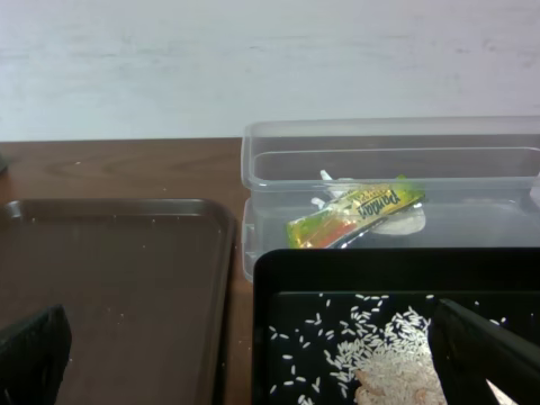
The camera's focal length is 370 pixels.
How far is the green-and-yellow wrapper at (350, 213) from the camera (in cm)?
33.7
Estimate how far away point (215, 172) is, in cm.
51.3
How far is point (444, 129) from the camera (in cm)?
37.4
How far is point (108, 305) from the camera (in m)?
0.312
